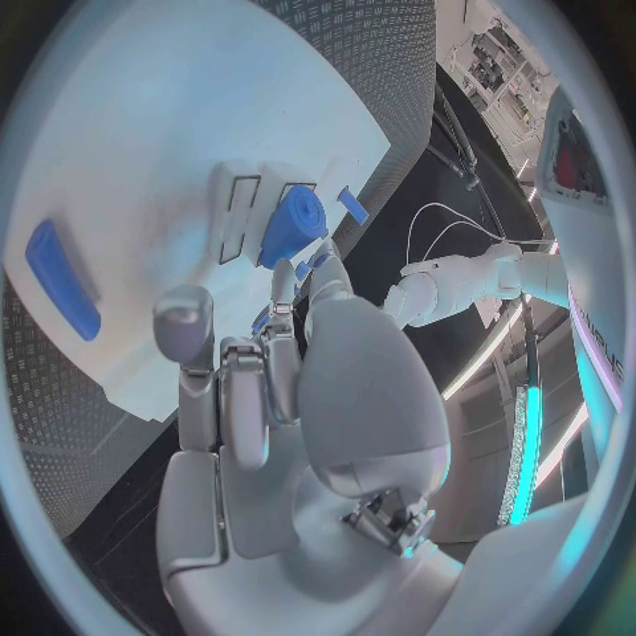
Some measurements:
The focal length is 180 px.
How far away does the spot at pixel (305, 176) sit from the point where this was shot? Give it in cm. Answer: 11.7 centimeters.
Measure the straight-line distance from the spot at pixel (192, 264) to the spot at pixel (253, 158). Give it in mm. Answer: 68 millimeters.
